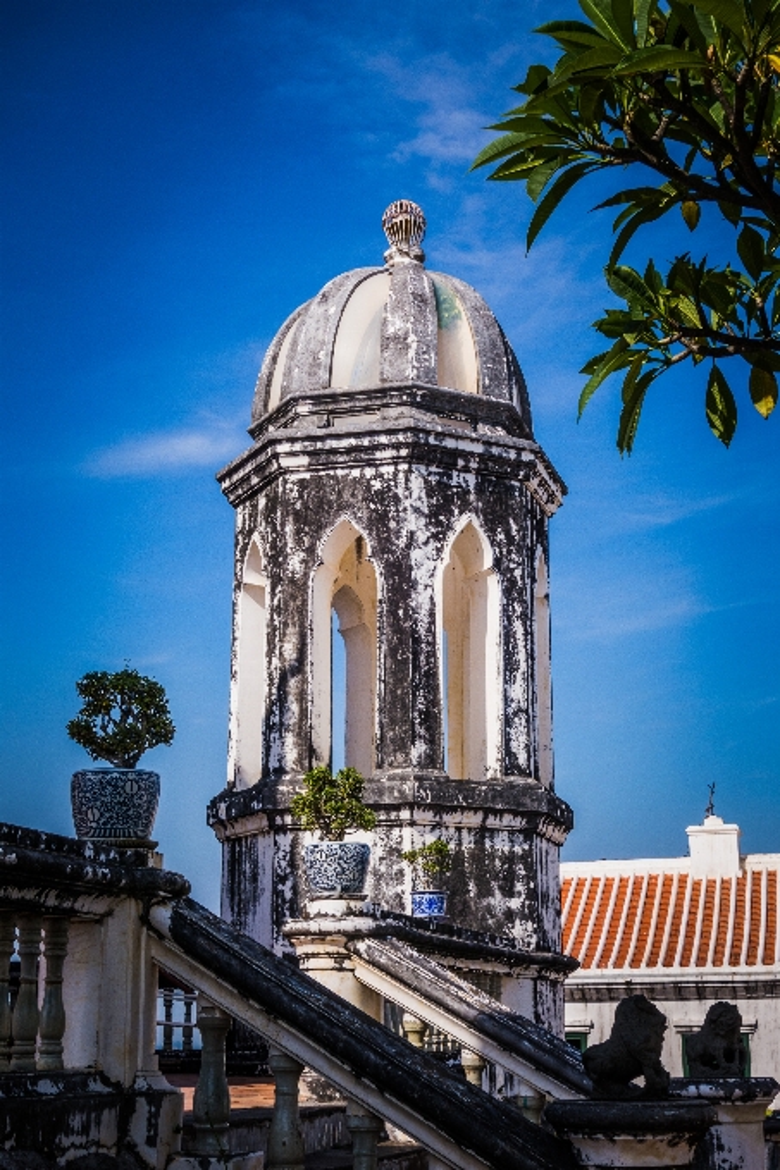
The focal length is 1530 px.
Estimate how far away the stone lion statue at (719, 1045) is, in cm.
673.8
